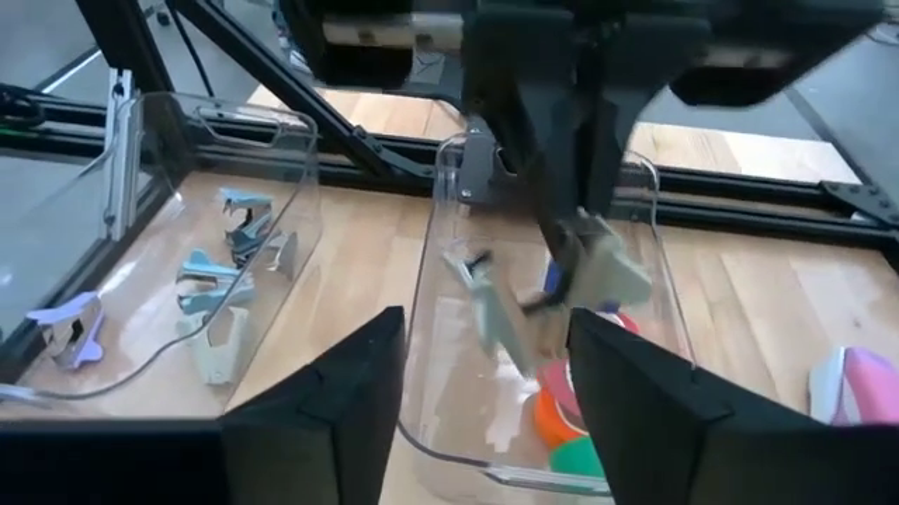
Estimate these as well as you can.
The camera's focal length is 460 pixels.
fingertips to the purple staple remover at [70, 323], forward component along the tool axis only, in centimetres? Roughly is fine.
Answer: 18 centimetres.
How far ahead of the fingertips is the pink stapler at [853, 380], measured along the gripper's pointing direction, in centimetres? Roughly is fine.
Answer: 16 centimetres.
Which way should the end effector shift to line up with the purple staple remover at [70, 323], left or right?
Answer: Left.
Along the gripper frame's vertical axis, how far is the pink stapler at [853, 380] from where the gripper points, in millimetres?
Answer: Down: 131 millimetres.
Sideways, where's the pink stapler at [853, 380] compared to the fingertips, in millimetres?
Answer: Right: 260 millimetres.
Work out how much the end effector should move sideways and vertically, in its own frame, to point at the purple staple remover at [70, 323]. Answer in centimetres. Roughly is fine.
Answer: Left: 27 centimetres, down: 10 centimetres.
